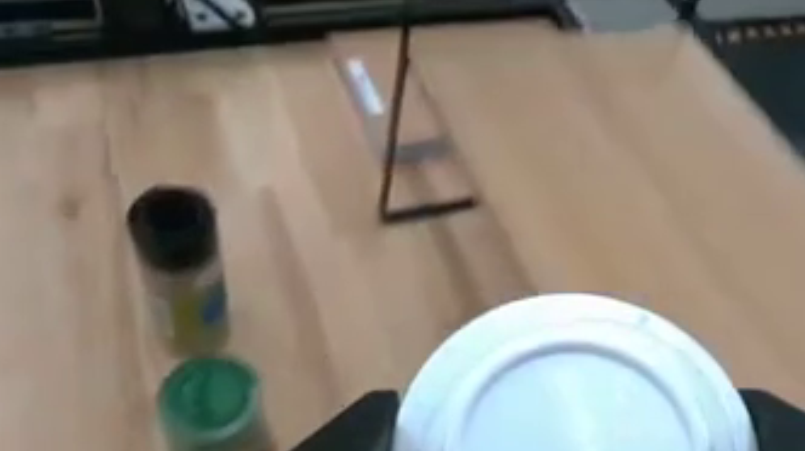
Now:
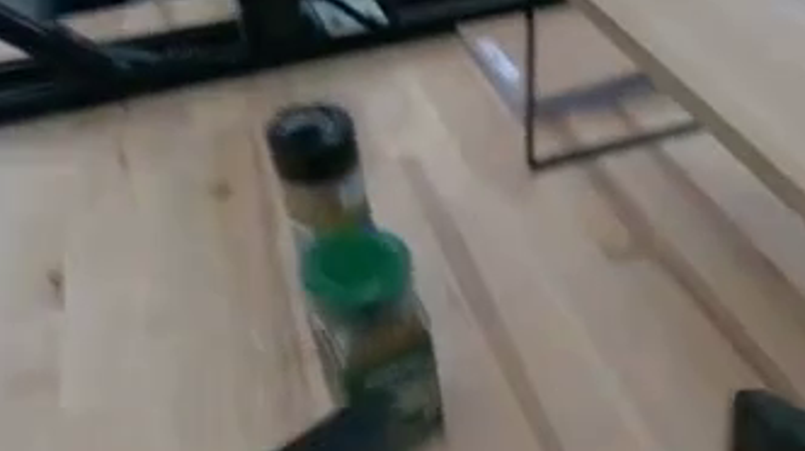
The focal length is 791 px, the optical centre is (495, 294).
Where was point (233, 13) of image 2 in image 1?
out of view
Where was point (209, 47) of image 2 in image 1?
[61, 23]
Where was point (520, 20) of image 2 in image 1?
[394, 45]
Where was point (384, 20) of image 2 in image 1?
[251, 22]
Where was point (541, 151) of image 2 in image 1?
[394, 203]
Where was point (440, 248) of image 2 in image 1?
[288, 302]
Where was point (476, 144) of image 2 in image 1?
[333, 183]
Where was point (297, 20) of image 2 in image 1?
[159, 12]
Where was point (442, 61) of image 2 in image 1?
[309, 72]
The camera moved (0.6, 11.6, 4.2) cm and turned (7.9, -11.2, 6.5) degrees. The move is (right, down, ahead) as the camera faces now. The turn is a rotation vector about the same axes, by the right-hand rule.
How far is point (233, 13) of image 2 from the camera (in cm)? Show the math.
Same point in image 1: out of view, so can't triangulate
Depth by eye ≈ 71.6 cm
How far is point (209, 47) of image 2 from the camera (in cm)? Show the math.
Same point in image 1: (61, 23)
Lens distortion: small
Without the rotation = (61, 23) rotated by (-7.9, 11.2, -6.5) degrees = (236, 193)
Parallax in y = 193 - 47 = 146 px
Pixels from centre = 193 - 294 = -101 px
Depth = (focal length · move down - pixels from centre · move ahead) / parallax = (791 · 11.6 - (-101) · 4.2) / 146 = (9175.6 - (-424.2)) / 146 = 9599.8 / 146 = 65.8 cm
